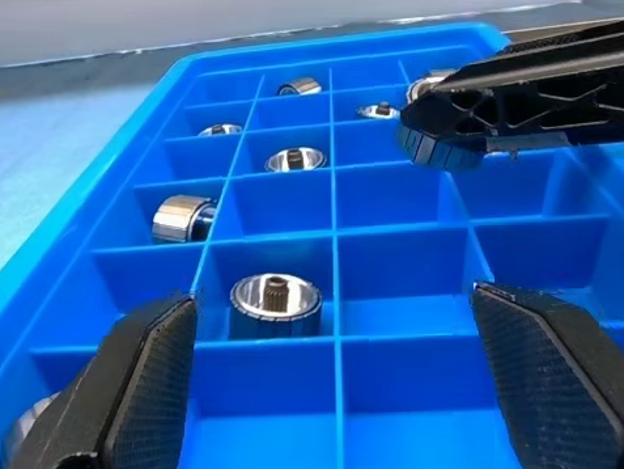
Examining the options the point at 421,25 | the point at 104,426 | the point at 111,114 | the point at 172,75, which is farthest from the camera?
the point at 421,25

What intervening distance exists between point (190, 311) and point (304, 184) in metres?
0.150

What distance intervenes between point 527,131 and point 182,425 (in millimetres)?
129

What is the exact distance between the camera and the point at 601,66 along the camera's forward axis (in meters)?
0.142

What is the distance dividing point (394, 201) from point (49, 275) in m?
0.152

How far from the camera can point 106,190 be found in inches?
8.99

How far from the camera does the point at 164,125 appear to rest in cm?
30.5

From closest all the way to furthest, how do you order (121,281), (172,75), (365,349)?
(365,349) < (121,281) < (172,75)

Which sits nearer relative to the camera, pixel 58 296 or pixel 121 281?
pixel 58 296

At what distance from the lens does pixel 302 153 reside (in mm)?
278

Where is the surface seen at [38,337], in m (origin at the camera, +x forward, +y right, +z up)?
(0.166, -0.090, -0.034)

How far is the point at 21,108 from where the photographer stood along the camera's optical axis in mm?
527

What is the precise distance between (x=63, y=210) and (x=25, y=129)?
0.329 meters

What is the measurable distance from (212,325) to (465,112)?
118mm

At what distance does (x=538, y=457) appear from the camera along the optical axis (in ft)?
0.265

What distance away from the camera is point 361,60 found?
0.364m

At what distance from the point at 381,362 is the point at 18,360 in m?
0.112

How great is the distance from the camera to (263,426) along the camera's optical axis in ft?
0.552

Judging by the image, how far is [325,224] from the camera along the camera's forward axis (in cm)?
25.2

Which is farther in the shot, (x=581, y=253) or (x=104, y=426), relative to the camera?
(x=581, y=253)

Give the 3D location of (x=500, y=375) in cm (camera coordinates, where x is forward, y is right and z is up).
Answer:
(9.5, 3.4, -2.6)

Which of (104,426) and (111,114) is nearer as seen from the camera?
(104,426)

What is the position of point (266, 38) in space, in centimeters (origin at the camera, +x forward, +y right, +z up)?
(64.3, -5.7, 24.4)
